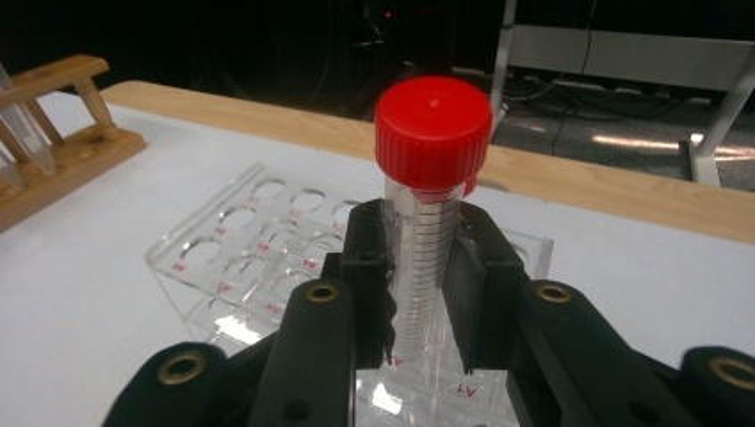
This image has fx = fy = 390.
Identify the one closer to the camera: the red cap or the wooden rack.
red cap
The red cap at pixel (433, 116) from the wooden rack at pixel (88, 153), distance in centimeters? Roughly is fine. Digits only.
40
